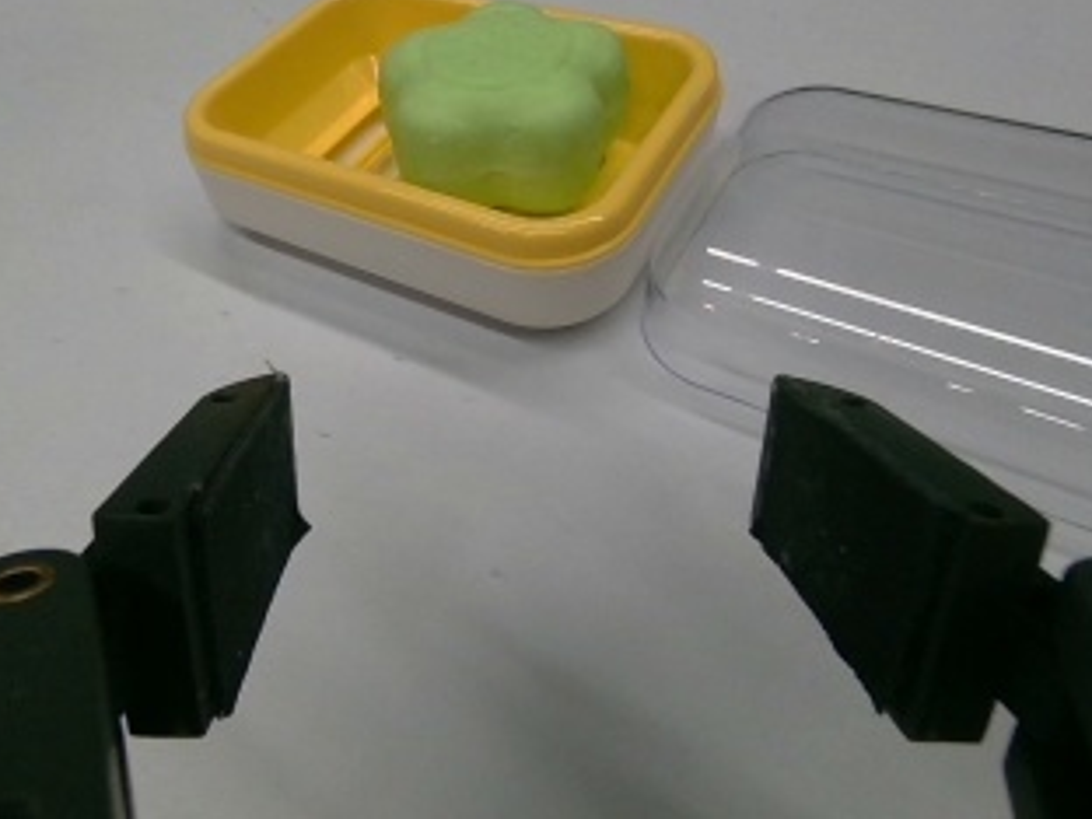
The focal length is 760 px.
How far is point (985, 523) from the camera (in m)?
0.065
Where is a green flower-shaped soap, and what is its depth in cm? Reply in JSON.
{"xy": [509, 96], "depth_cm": 17.7}
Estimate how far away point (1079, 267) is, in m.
0.183
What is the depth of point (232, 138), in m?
0.195
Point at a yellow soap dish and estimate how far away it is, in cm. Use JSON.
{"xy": [285, 113], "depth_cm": 23.0}
